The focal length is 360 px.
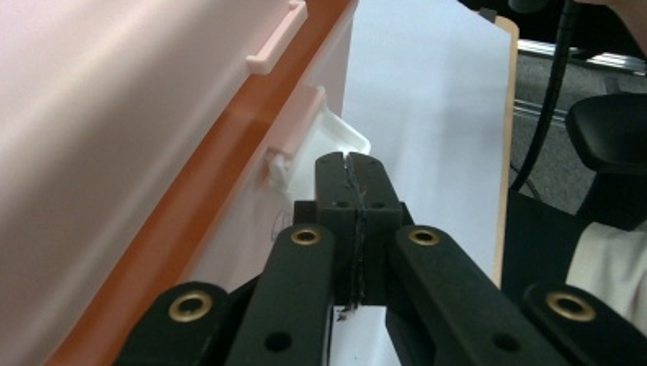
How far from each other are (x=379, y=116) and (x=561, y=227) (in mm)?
236

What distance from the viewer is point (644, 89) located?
1.325 m

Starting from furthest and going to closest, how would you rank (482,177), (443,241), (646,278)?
(646,278)
(482,177)
(443,241)

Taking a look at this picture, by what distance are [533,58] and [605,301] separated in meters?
1.388

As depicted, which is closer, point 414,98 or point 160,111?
point 160,111

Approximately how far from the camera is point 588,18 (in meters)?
1.272

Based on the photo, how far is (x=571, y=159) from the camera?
1.114 m

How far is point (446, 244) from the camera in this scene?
0.073m

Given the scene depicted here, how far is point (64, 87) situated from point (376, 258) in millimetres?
70

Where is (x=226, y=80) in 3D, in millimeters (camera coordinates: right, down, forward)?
(-25, -26, 91)

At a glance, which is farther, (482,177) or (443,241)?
(482,177)

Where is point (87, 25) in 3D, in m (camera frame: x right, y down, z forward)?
(-0.044, -0.030, 0.066)

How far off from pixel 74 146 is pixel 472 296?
7.3 cm

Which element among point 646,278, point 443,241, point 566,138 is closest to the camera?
point 443,241

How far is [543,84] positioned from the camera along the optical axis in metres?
1.317

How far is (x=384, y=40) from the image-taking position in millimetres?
370

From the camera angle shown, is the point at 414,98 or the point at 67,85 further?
the point at 414,98

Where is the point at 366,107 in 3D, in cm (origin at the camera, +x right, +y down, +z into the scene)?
(3.8, -6.6, 31.2)

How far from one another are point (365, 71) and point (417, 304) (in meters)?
0.305

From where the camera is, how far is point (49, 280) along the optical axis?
6.2 cm

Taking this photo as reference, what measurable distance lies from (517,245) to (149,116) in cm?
37.1

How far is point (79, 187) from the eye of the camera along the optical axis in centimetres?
6.3

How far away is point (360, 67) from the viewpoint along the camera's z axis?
0.341m
